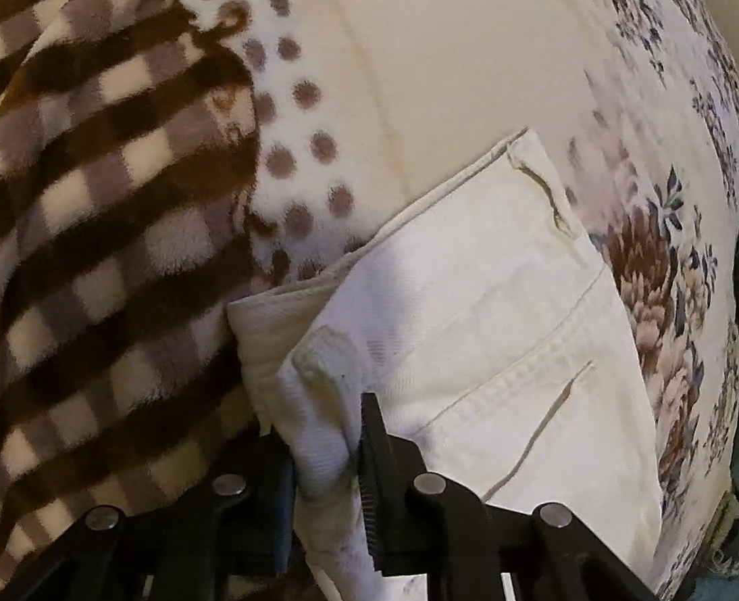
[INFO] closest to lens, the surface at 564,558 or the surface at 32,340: The surface at 564,558.
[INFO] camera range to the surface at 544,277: 7.1 inches.
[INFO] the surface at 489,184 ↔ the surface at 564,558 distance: 5.5 inches.
